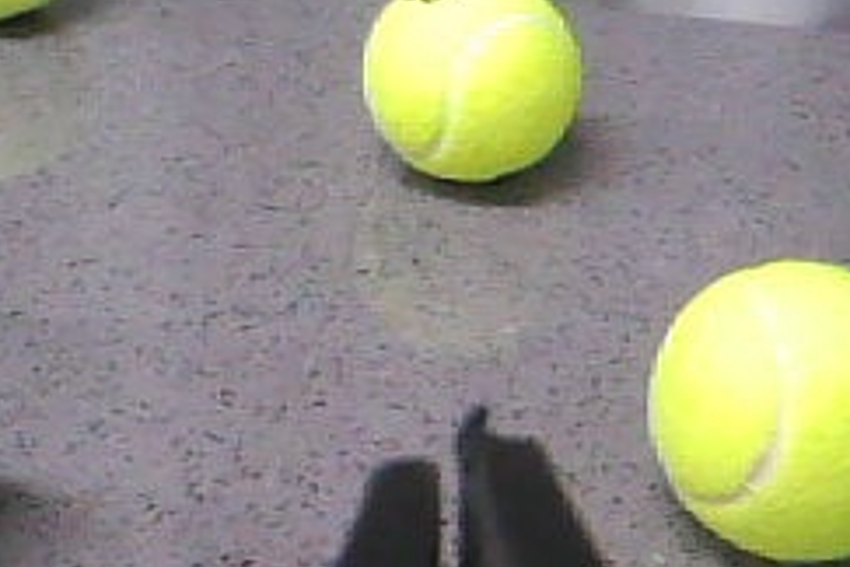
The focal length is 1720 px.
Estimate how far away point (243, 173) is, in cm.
54.5
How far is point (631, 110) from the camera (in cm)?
60.3
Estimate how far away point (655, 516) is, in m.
0.41
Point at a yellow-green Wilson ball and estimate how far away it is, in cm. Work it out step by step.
Pixel: (802, 393)
Edge pixels: (801, 260), (801, 561)
Apparent size = 561 − 260 = 301 px
Physical size ≈ 6.5 cm
Depth = focal length × physical size / apparent size = 1720 × 6.5 / 301 = 37.1 cm
